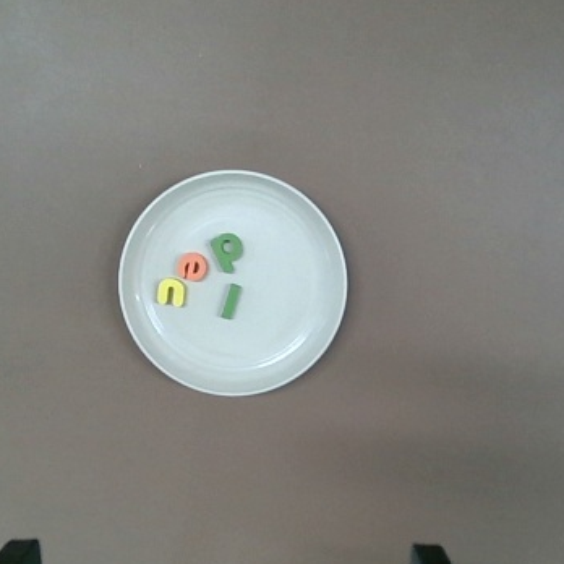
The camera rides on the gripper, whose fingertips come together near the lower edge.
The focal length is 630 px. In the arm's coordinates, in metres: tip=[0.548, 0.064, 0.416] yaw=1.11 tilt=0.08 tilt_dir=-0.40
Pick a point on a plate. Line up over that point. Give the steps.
Plate: pixel (248, 318)
Spot straight below the gripper: (254, 306)
Offset right in the image ≈ -0.005 m
Offset up in the image ≈ -0.012 m
Image right, in the arm's axes = (cos(yaw), sin(yaw)) = (cos(1.11), sin(1.11)) = (0.445, 0.896)
Image up, in the arm's axes = (-sin(yaw), cos(yaw)) = (-0.896, 0.445)
Move = offset right × image right + offset up × image up = -0.005 × (0.445, 0.896) + (-0.012) × (-0.896, 0.445) = (0.009, -0.010) m
New position = tip + move = (0.548, 0.064) + (0.009, -0.010) = (0.557, 0.054) m
Length of the move = √(0.009² + (-0.010)²) = 0.013 m
Lined up before moving (within 0.02 m)? 0.013 < 0.02, so yes
